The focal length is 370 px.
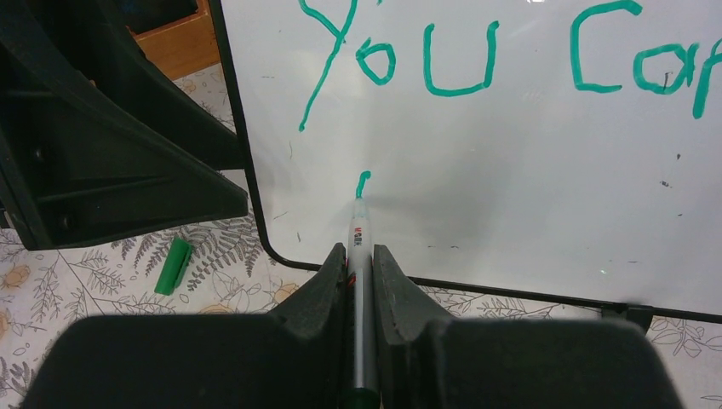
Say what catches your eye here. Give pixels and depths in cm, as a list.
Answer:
- short green stroke (362, 181): 19.8 cm
- green marker (357, 234): 16.2 cm

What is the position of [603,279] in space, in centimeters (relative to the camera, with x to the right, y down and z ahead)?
(13.1, 3.9, 20.0)

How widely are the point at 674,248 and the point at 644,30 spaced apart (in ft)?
0.361

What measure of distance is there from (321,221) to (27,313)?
0.243 metres

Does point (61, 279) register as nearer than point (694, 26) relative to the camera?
No

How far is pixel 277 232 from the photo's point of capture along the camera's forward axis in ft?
0.752

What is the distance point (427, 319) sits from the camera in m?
0.076

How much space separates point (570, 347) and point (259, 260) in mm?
258

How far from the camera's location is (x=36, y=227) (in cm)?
14.3

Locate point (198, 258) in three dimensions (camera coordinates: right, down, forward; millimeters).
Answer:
(-124, 37, 275)

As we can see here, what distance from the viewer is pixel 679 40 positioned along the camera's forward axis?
13.7 cm

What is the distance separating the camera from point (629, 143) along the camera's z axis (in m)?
0.160

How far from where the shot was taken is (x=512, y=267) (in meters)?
0.208

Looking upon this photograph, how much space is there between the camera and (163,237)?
0.284 m

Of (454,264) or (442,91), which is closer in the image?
(442,91)

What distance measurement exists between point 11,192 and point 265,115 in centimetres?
10.4

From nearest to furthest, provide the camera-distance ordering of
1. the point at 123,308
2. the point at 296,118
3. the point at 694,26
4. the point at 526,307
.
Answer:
1. the point at 694,26
2. the point at 296,118
3. the point at 526,307
4. the point at 123,308

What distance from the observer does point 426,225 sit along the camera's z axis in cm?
20.5
